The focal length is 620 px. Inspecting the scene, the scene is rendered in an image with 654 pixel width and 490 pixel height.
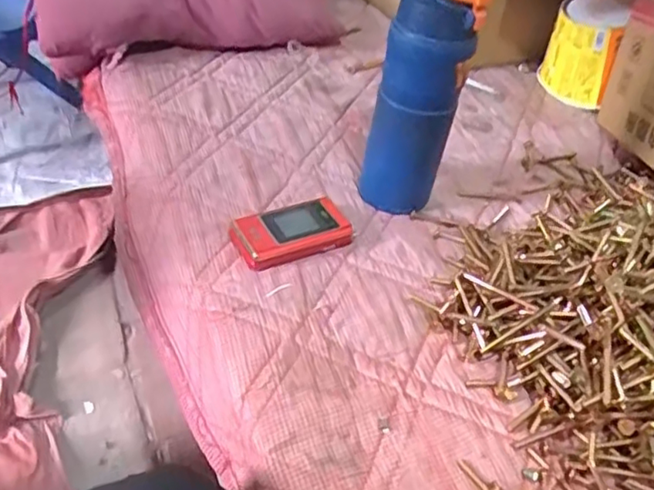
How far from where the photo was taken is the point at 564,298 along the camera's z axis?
0.495 metres

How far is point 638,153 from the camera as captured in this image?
0.695m

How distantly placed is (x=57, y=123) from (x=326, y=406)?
116.0 cm

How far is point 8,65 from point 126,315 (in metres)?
0.665

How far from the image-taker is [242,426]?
1.421 feet

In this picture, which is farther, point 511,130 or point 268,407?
point 511,130

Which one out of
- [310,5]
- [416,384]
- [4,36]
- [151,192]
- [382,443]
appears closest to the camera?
[382,443]

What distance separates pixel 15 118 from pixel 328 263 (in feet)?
3.414

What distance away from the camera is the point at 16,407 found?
0.893 metres

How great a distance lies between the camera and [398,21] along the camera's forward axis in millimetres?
518

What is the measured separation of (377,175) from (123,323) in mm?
621

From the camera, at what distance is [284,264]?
0.532 metres

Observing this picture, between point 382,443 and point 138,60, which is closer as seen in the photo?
point 382,443

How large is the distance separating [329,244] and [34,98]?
1229 mm

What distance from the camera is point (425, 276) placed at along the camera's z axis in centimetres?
54.4

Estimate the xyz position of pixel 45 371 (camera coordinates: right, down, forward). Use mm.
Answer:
(-439, 198, 962)

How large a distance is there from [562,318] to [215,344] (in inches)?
10.52

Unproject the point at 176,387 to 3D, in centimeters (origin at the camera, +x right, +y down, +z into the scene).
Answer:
(-12.7, 12.1, 51.9)

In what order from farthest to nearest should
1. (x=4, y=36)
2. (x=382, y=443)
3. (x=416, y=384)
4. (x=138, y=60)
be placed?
(x=4, y=36)
(x=138, y=60)
(x=416, y=384)
(x=382, y=443)

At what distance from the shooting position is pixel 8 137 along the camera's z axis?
1.335 m

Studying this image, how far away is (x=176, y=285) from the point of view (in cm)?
52.8

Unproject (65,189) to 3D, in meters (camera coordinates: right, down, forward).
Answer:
(-0.518, -0.109, 1.217)

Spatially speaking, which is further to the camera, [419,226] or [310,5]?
[310,5]
